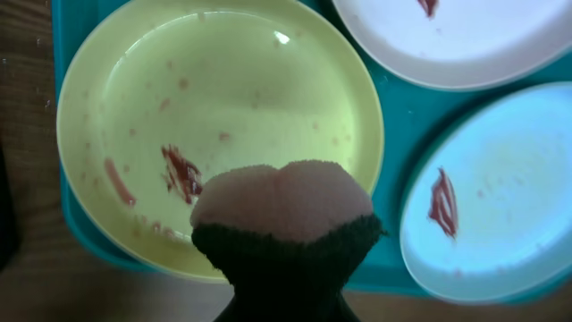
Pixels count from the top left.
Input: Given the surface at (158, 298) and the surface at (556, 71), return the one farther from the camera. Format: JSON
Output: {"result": "surface at (158, 298)"}
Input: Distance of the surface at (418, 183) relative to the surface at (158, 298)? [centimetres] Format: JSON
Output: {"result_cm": 22.7}
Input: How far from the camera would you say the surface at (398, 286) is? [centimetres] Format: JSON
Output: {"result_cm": 25.1}
